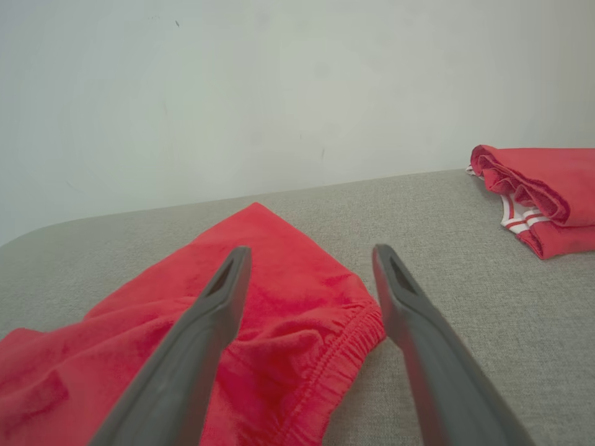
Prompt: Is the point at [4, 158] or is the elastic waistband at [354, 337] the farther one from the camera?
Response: The point at [4, 158].

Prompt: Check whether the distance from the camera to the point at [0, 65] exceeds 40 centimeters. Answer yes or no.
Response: Yes.

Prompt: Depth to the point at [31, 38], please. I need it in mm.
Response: 597 millimeters.

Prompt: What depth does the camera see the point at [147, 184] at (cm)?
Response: 69.1 centimeters.

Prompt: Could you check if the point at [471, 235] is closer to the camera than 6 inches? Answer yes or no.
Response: No.

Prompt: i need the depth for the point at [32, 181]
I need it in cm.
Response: 74.6 centimeters.

